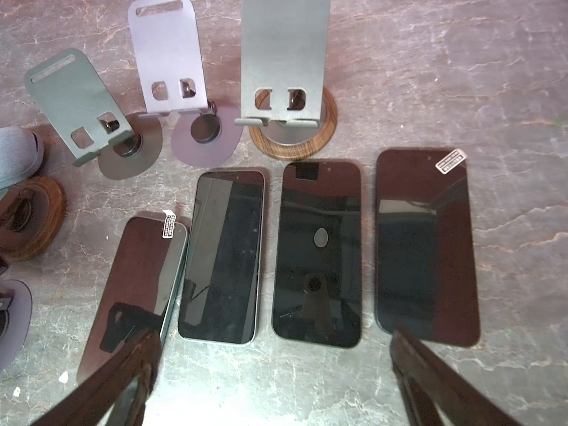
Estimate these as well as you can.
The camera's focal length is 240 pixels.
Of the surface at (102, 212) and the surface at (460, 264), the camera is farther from the surface at (102, 212).
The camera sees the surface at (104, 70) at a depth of 313 mm.
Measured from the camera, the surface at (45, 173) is 274 mm away.
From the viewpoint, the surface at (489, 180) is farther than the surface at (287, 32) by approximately 39 mm.
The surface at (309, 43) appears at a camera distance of 179 mm.
